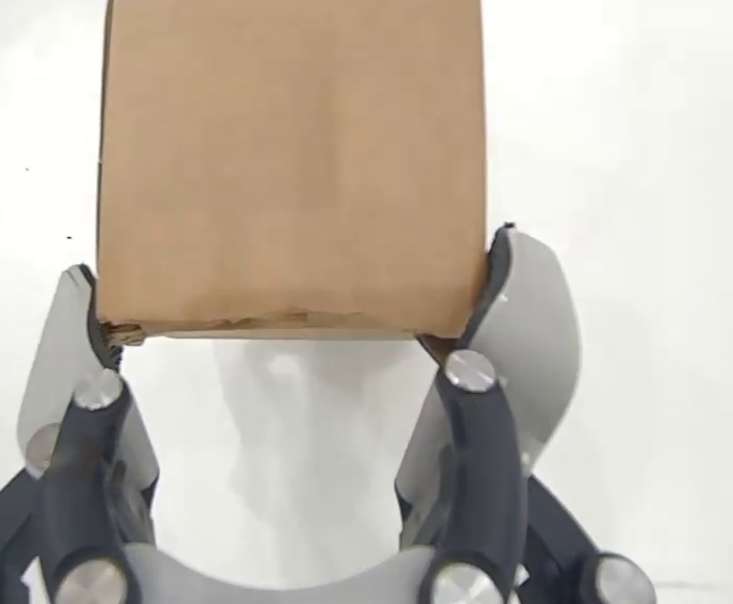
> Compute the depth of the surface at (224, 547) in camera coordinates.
about 19.9 cm
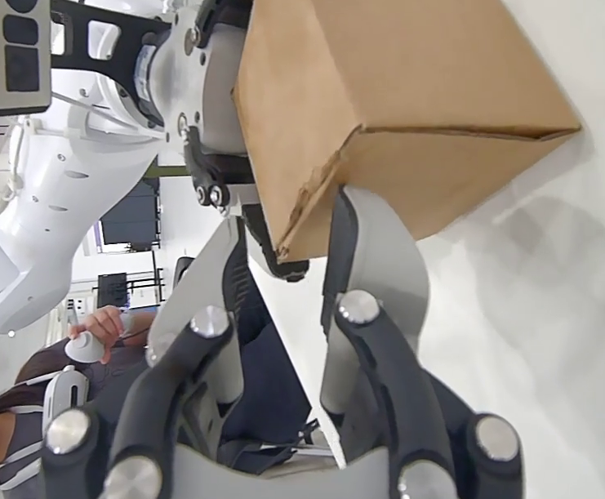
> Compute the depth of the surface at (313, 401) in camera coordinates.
about 36.9 cm
